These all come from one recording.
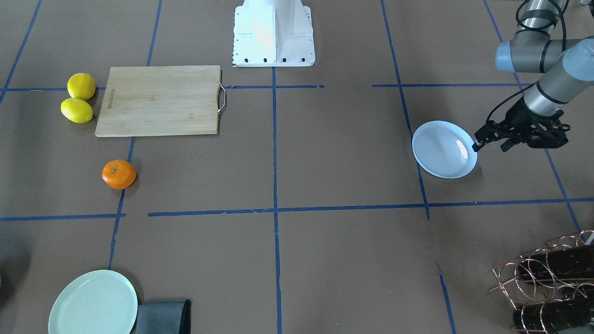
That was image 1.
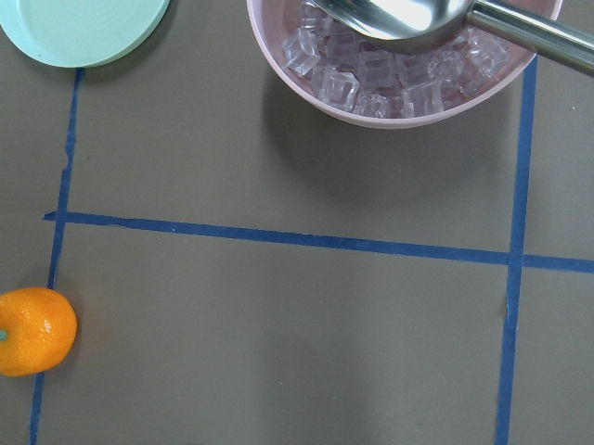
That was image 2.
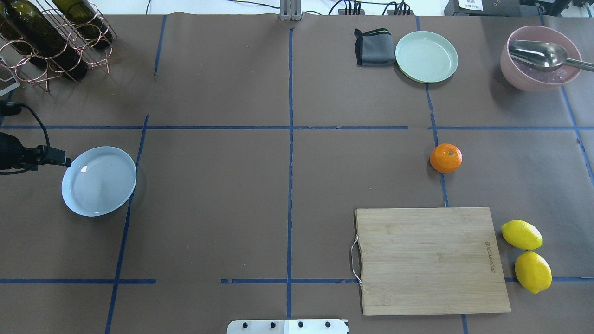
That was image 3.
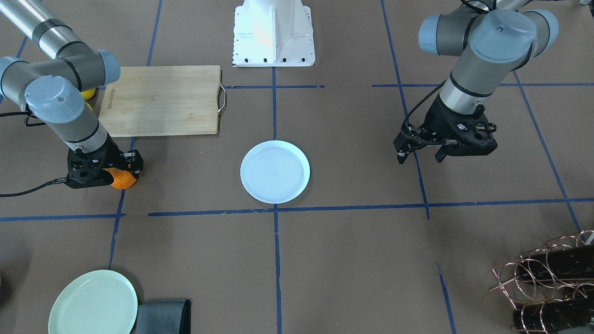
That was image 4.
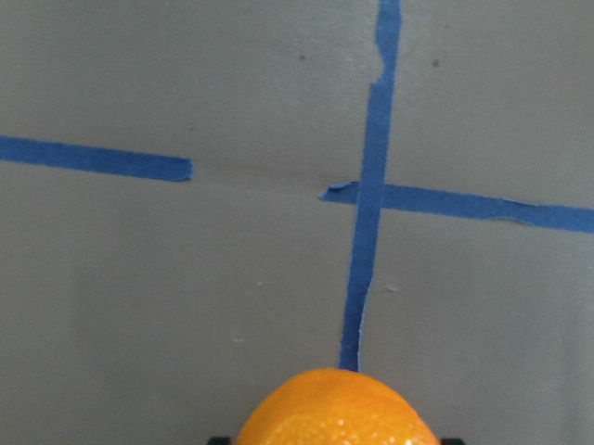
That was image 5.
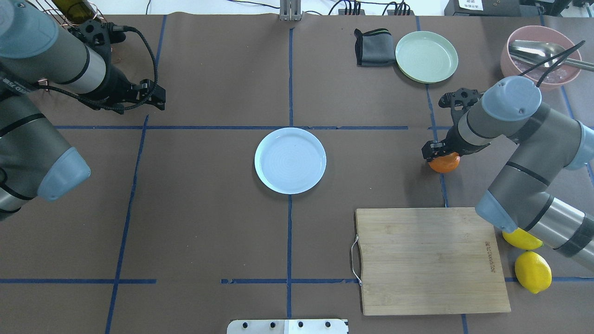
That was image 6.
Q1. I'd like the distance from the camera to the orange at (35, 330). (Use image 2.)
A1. Around 34.6 centimeters.

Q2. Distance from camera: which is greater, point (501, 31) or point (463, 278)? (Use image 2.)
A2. That would be point (463, 278).

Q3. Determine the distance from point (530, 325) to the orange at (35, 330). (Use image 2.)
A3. About 39.5 centimeters apart.

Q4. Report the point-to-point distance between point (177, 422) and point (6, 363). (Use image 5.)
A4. 7.0 centimeters

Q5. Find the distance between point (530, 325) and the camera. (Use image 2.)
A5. Approximately 33.7 centimeters.

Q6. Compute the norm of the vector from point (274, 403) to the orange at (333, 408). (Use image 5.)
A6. About 2.3 centimeters, straight-line.

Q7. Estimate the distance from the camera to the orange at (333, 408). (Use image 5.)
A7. Around 13.6 centimeters.

